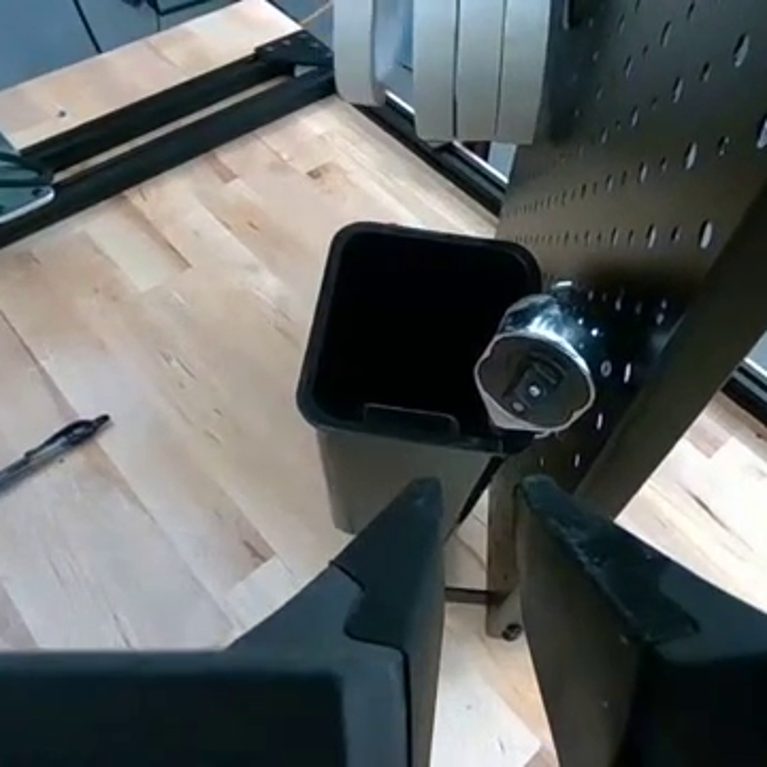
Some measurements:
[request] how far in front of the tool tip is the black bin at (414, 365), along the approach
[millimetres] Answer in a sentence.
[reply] In the gripper's forward direction, the gap from the tips to the black bin at (414, 365) measures 250 mm.
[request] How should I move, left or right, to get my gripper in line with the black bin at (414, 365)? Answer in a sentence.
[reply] To grasp the black bin at (414, 365), the jaws have to slide left.
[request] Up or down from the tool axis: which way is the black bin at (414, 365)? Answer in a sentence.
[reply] In the end effector's frame, the vertical direction toward the black bin at (414, 365) is down.
